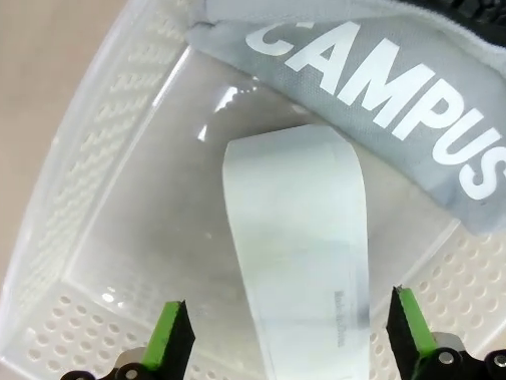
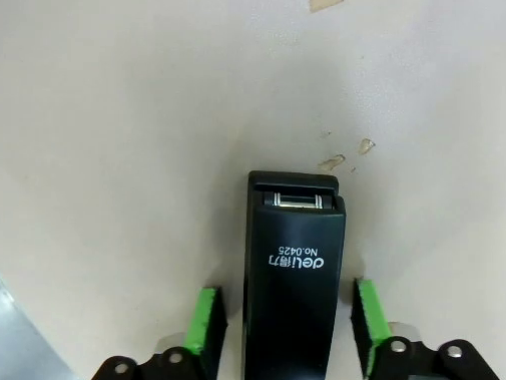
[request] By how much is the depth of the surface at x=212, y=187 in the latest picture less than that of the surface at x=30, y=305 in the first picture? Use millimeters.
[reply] 25 millimeters
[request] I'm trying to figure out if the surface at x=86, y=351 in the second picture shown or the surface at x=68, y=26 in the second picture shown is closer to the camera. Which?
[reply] The surface at x=68, y=26 in the second picture shown
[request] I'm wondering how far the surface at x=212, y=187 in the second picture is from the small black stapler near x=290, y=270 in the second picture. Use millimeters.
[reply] 47 millimeters
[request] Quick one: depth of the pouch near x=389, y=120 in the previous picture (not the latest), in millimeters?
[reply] 157 millimeters
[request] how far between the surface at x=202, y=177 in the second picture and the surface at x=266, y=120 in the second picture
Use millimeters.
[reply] 32 millimeters
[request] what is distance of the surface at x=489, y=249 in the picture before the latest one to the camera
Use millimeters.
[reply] 171 millimeters
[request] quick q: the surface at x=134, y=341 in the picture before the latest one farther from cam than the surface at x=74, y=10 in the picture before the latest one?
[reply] Yes
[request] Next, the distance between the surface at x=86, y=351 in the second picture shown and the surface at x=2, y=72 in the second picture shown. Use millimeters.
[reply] 146 millimeters
